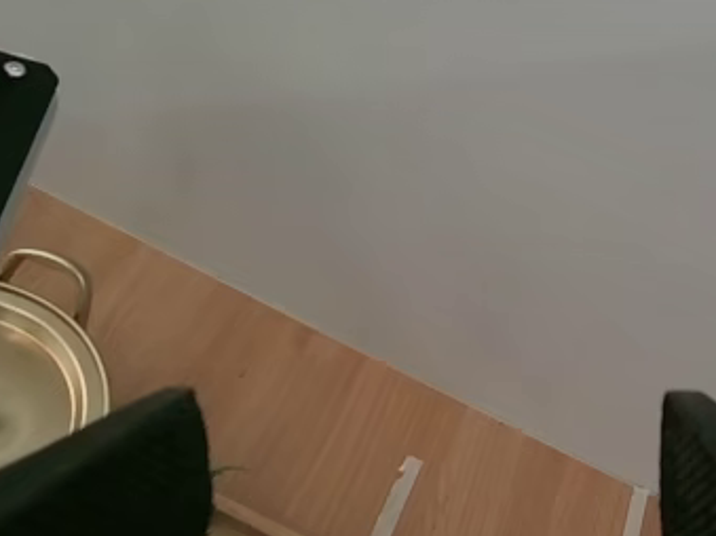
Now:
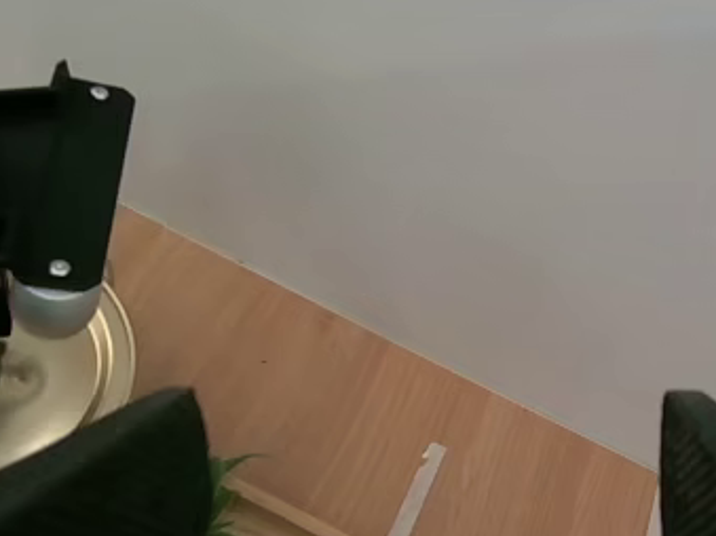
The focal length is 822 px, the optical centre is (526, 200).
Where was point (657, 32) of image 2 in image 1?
[630, 53]
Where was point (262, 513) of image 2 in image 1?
[240, 526]
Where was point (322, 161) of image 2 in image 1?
[301, 176]
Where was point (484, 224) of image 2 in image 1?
[461, 239]
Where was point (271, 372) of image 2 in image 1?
[248, 386]
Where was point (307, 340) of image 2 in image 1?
[284, 354]
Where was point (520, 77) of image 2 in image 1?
[497, 95]
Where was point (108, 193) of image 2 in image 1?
moved
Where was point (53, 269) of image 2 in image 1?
moved
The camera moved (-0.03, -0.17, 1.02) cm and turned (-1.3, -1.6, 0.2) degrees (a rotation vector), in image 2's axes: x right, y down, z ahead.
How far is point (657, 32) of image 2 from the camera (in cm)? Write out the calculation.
Match in image 1: (630, 53)
Lens distortion: small
With the camera's turn undone = (630, 53) rotated by (1.3, 1.6, -0.2) degrees = (653, 33)
Parallax in x = 653 - 657 = -4 px, too small to triangulate
Estimated depth ≈ 37.7 cm
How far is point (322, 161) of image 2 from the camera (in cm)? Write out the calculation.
Match in image 1: (301, 176)
Lens distortion: small
With the camera's turn undone = (301, 176) rotated by (1.3, 1.6, -0.2) degrees = (325, 158)
Parallax in x = 325 - 322 = 3 px, too small to triangulate
Estimated depth ≈ 49.9 cm
